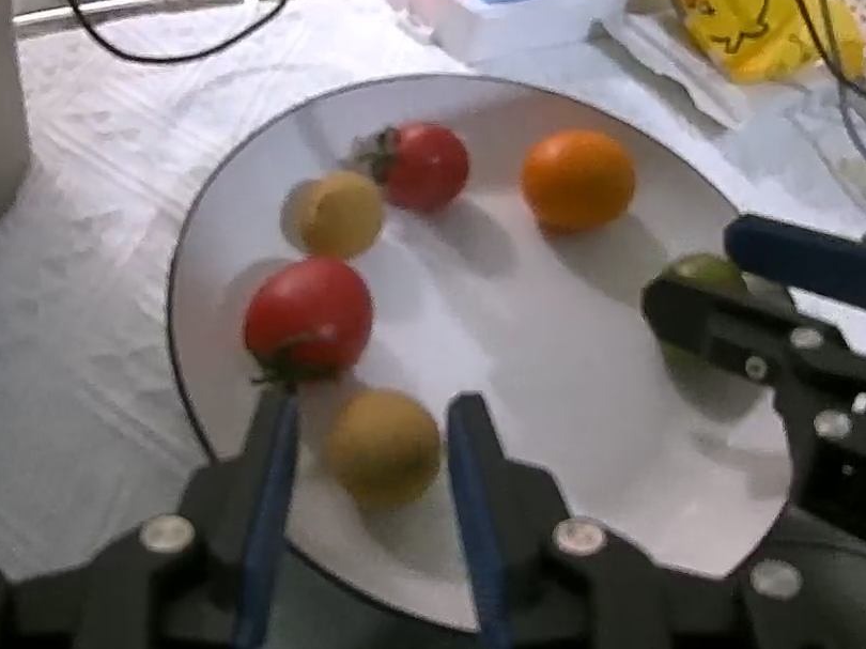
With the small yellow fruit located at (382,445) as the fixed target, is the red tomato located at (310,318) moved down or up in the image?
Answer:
down
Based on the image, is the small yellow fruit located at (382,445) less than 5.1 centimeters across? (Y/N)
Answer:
Y
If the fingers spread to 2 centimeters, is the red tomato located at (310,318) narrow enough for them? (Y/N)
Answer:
N
